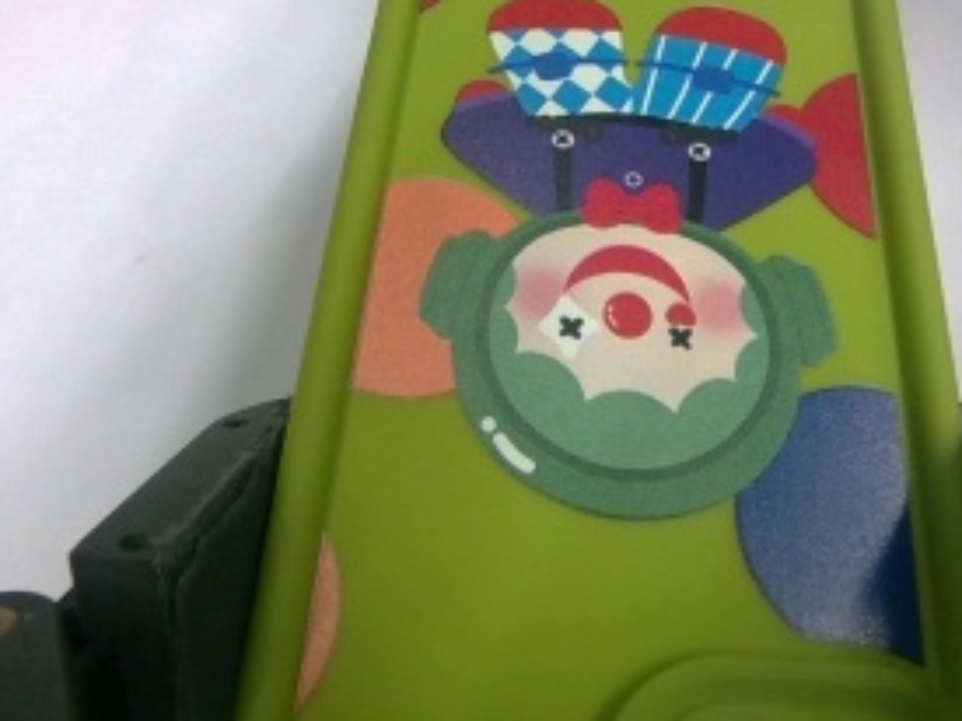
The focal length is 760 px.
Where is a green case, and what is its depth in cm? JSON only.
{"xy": [620, 586], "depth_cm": 7.0}
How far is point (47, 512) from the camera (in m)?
0.148
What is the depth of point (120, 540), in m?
0.059
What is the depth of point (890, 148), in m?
0.088
